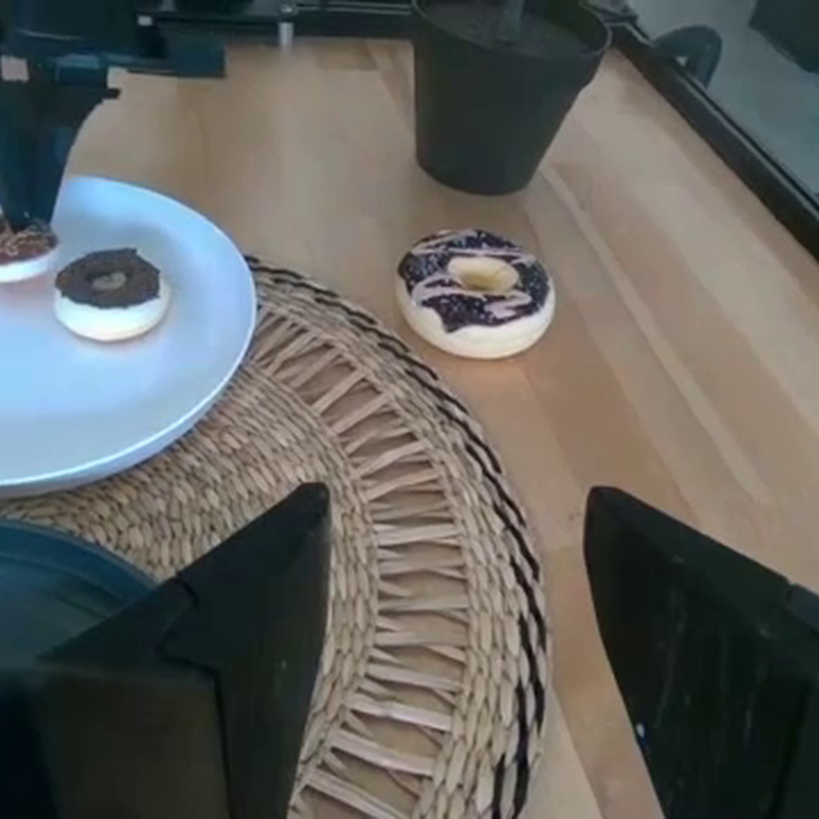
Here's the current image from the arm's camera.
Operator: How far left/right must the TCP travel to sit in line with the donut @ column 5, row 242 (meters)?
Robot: 0.187 m to the left
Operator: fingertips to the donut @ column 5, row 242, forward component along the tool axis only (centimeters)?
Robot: 24.2 cm
